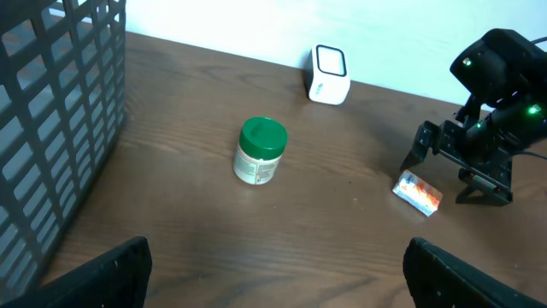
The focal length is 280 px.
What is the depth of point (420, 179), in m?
0.502
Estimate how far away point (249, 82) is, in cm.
61.3
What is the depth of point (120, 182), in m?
0.368
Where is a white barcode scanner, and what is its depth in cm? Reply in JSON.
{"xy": [327, 80], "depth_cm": 59.0}
